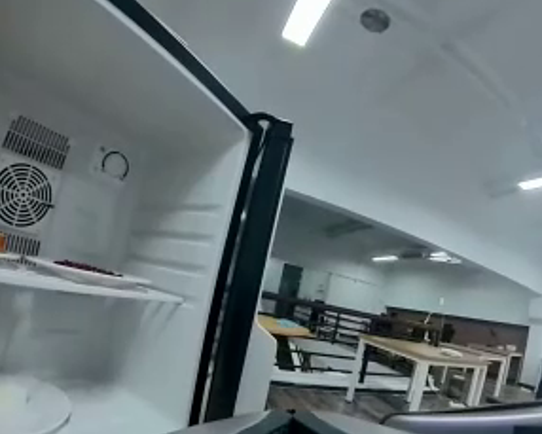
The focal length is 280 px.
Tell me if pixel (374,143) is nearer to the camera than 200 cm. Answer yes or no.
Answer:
no
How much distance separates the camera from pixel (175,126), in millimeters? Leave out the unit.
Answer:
378
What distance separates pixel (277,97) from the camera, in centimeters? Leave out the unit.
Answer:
304.8
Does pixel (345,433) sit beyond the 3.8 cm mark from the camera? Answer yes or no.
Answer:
yes
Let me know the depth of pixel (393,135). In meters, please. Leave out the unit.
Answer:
3.224
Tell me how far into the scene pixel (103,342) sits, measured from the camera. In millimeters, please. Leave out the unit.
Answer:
389
